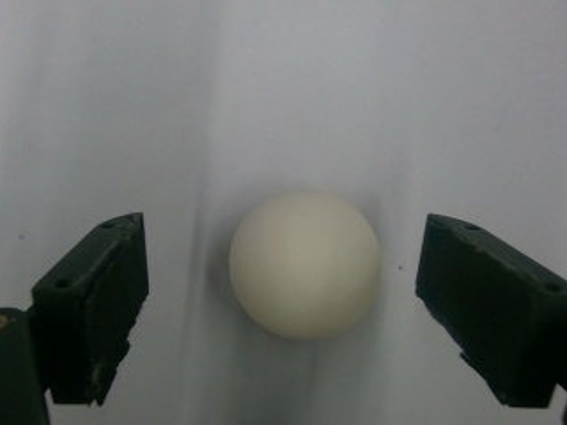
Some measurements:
- Work out how far the surface at (325, 229) is from the camera's viewpoint.
A) 22.4 centimeters
B) 14.9 centimeters
C) 6.6 centimeters
D) 10.0 centimeters
- D
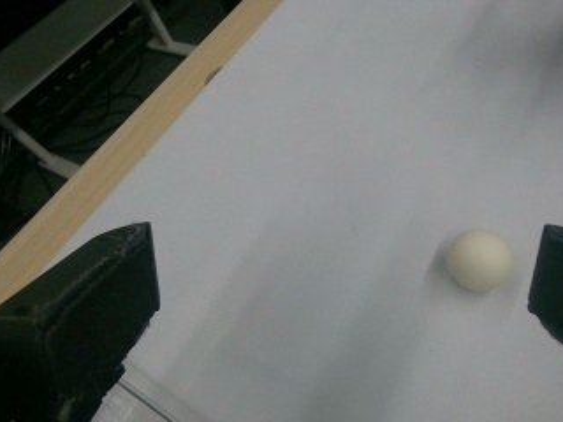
- Work out how far the surface at (326, 259) is from the camera's viewpoint.
A) 15.5 centimeters
B) 30.2 centimeters
C) 8.0 centimeters
- B
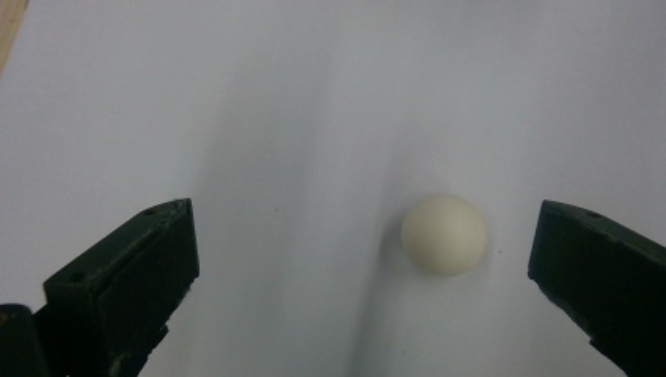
- Work out how far the surface at (478, 250) is from the camera's viewpoint.
A) 29.7 centimeters
B) 8.9 centimeters
C) 16.3 centimeters
D) 4.9 centimeters
- C
